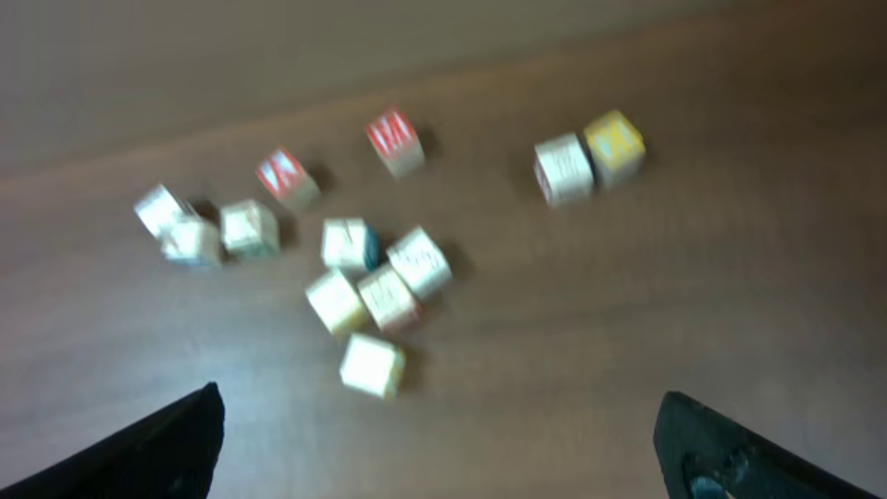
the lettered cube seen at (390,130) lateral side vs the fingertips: left
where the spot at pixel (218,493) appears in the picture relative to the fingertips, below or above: below
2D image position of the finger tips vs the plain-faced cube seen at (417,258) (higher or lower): lower
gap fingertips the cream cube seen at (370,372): 203 millimeters
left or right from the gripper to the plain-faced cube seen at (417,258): left
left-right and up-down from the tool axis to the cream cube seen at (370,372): left: 45 millimeters; down: 121 millimeters
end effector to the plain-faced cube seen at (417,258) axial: 206 millimeters
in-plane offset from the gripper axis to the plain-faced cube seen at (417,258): left: 16 millimeters; down: 63 millimeters
